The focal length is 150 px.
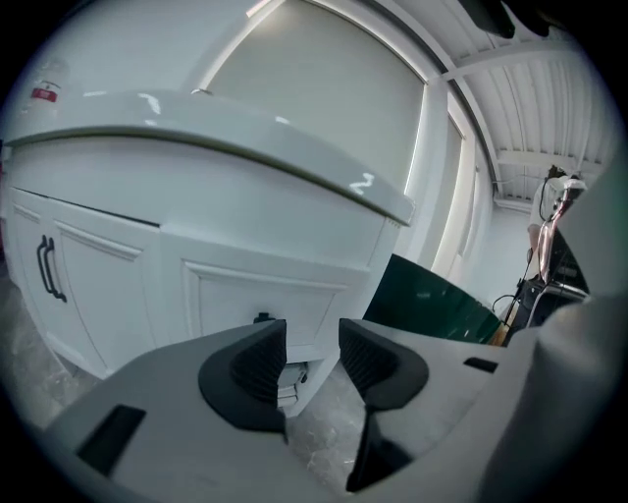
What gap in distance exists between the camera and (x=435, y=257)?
1561 mm

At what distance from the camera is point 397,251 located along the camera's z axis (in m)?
1.120

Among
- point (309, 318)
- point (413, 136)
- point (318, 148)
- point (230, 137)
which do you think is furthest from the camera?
point (413, 136)

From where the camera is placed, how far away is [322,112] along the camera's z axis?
684 millimetres

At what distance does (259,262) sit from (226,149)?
0.131 metres

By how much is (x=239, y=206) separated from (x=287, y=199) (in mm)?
55

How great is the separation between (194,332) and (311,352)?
215mm

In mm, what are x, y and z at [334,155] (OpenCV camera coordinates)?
(26, -112, 160)

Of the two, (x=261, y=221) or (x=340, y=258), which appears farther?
(x=340, y=258)

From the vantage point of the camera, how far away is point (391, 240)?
0.810 ft

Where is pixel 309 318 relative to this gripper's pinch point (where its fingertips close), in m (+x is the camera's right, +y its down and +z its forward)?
(-0.013, 0.062, 0.122)

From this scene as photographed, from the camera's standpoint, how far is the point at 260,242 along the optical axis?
170 mm

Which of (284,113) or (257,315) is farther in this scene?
(284,113)

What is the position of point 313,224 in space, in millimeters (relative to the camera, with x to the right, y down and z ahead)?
(1, -32, 188)

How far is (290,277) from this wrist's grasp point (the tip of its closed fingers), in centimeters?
9.4

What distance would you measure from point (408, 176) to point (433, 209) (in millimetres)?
362

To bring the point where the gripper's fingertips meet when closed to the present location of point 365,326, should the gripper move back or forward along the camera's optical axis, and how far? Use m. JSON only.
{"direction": "back", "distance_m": 0.026}

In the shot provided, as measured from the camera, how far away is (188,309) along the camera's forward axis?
0.503 ft

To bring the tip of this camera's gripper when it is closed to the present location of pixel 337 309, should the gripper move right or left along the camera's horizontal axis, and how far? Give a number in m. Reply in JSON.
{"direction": "right", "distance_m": 0.035}

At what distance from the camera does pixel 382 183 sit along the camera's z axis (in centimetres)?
20.1

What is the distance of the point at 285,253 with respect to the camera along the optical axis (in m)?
0.186

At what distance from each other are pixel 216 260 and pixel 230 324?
0.100 metres

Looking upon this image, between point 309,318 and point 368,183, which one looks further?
point 309,318

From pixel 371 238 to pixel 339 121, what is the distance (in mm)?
917

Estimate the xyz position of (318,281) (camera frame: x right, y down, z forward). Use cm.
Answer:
(0.8, 4.7, 21.4)

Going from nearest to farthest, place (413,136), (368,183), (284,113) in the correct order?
(368,183) → (284,113) → (413,136)

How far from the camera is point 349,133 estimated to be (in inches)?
30.70
